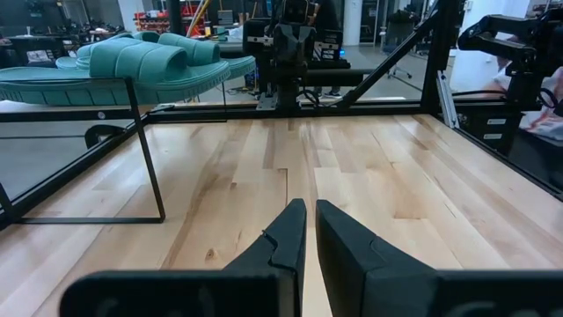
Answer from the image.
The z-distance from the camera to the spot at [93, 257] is three hundred seventy-four millimetres.
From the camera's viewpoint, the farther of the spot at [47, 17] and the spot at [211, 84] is the spot at [47, 17].
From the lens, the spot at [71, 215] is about four hundred fifty-nine millimetres away.
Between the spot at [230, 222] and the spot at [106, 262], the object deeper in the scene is the spot at [230, 222].
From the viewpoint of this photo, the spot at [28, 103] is three hundred fifty-three millimetres away.
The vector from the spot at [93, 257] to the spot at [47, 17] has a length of four thousand seven hundred forty-one millimetres.
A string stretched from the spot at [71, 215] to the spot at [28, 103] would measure one hundred ninety-four millimetres.
